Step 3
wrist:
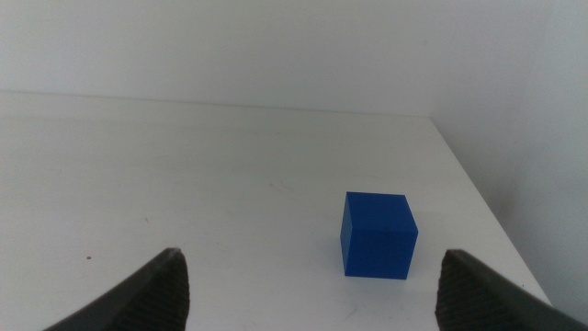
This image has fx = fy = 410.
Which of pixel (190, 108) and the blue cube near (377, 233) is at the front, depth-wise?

blue cube near (377, 233)

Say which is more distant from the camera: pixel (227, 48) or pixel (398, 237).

pixel (227, 48)

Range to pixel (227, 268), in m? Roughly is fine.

0.34

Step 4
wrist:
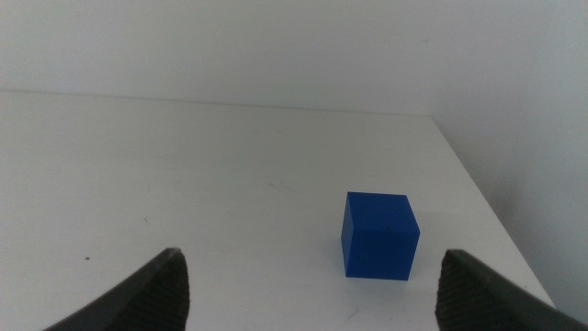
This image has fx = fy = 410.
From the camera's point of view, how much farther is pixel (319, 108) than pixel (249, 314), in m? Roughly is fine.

0.35

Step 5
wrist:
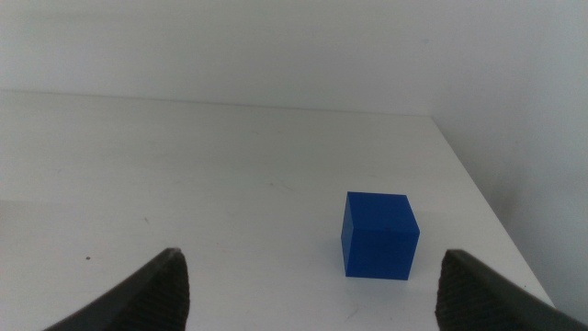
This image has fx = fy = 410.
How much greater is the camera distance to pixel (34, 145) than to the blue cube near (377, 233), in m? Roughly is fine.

0.17

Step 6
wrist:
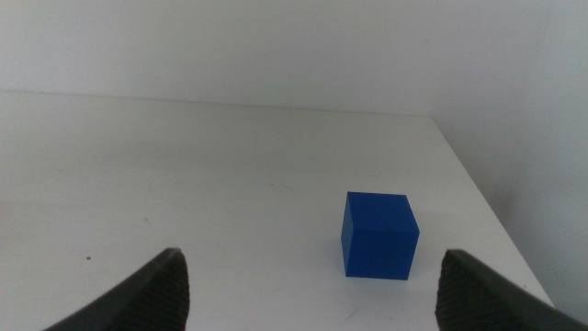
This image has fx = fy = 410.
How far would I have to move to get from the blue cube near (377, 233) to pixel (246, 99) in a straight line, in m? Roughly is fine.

0.39

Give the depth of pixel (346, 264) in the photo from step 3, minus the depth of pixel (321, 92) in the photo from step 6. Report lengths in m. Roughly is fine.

-0.31

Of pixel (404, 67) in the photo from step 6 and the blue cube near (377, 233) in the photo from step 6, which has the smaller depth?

blue cube near (377, 233) in the photo from step 6

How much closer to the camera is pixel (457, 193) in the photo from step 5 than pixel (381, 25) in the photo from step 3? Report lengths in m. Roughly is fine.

0.12

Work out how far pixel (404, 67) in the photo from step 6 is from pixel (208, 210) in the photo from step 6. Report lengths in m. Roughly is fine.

0.38

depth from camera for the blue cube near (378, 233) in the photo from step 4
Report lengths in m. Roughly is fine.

0.31

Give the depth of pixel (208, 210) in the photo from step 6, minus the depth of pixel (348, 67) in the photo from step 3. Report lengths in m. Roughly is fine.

-0.22

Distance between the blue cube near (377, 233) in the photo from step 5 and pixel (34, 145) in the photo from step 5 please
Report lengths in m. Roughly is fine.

0.41

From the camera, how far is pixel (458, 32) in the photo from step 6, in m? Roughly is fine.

0.60

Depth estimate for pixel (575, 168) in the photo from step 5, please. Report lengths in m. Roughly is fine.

0.51

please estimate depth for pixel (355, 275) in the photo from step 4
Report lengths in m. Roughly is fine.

0.34

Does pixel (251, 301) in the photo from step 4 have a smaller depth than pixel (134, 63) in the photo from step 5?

yes

